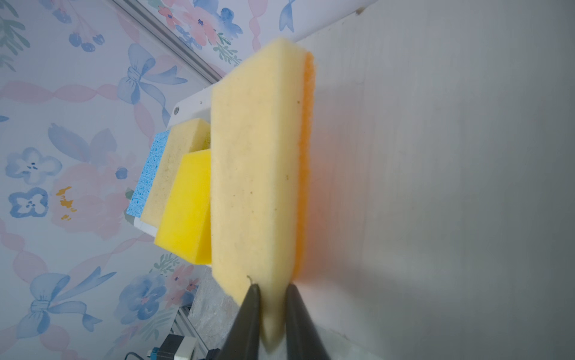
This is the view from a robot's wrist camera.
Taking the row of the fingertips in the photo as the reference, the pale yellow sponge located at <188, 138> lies above it.
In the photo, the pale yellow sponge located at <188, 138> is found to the left of the gripper.
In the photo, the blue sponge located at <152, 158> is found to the left of the gripper.
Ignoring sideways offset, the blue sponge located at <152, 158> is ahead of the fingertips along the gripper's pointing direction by 21.5 cm.
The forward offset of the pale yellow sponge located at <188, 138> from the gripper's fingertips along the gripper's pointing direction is 15.6 cm.
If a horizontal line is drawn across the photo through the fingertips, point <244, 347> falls below it.
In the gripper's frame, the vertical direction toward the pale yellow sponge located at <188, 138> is up.
